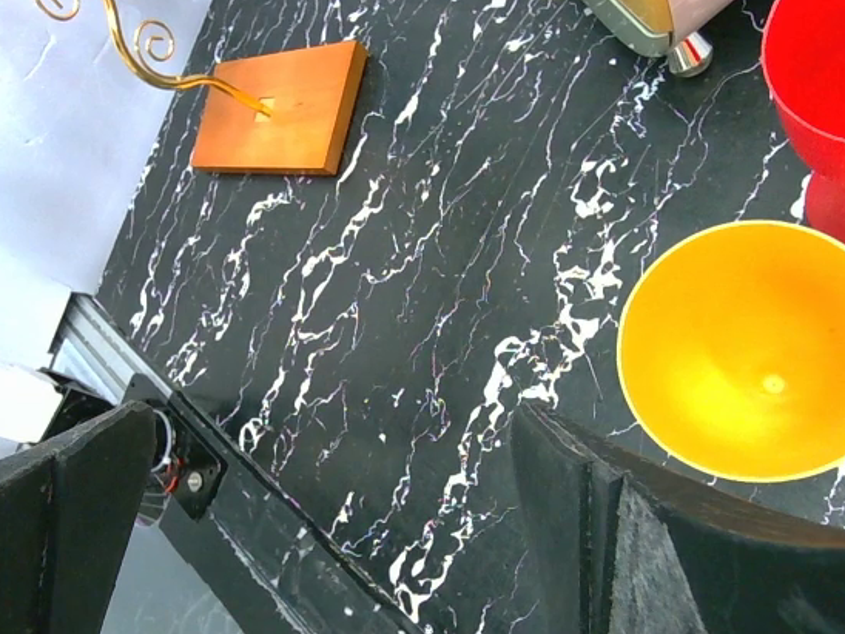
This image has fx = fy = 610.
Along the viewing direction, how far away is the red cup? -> 22.6 cm
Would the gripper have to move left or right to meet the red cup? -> Right
